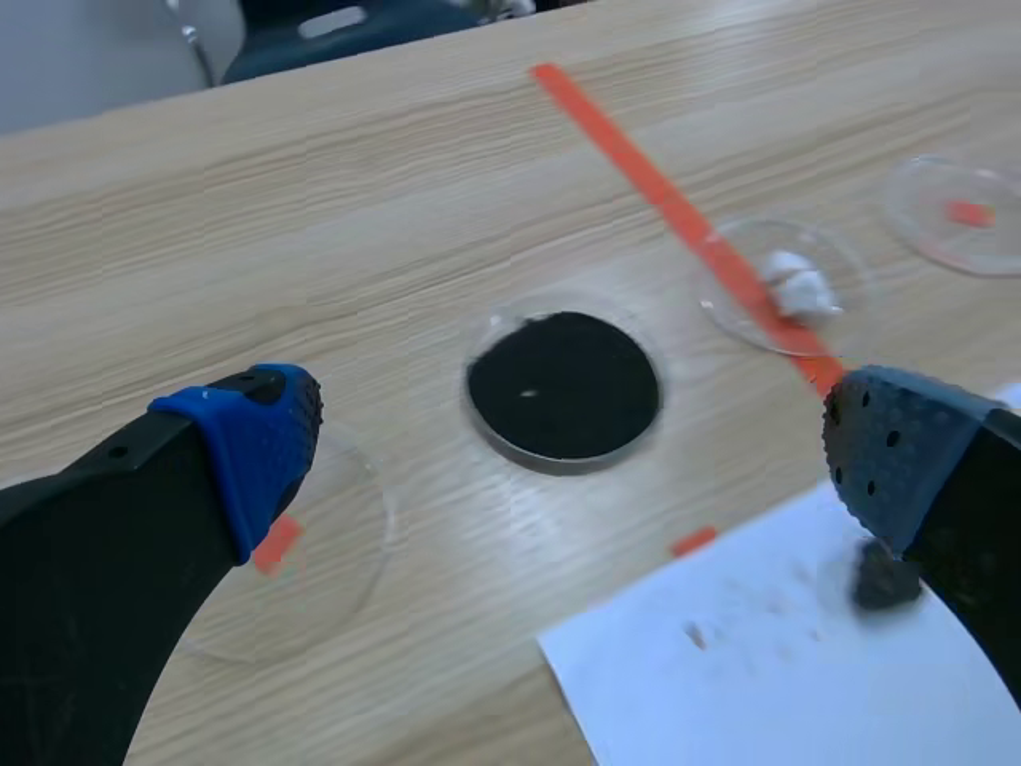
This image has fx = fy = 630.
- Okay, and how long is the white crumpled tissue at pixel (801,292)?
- 41 millimetres.
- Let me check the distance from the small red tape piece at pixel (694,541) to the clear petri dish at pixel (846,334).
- 138 millimetres.
